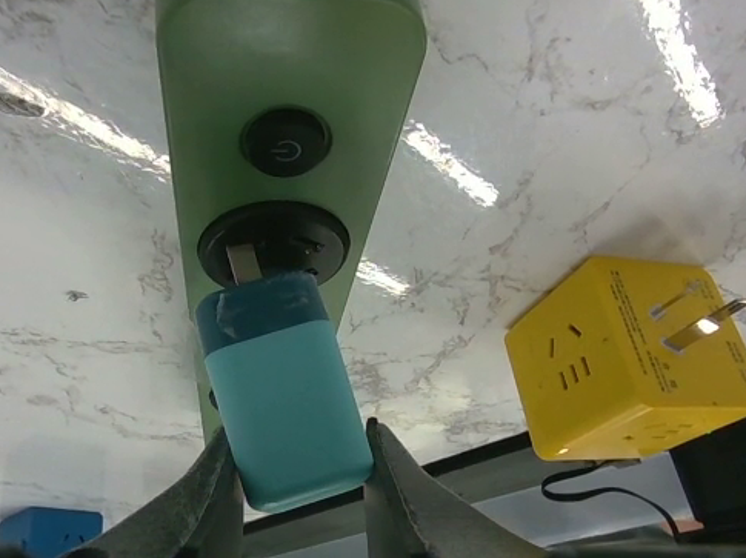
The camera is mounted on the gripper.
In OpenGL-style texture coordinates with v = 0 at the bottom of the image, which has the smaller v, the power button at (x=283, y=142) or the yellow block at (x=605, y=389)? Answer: the yellow block
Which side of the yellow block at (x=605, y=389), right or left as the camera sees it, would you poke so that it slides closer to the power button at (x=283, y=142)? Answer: right
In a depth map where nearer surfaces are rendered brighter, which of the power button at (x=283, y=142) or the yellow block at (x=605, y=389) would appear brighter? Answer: the power button
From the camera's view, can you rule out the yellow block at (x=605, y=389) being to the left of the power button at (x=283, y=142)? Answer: yes
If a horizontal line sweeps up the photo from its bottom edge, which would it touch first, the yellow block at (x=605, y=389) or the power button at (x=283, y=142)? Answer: the yellow block
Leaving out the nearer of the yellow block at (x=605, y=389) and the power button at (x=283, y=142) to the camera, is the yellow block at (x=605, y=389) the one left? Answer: yes
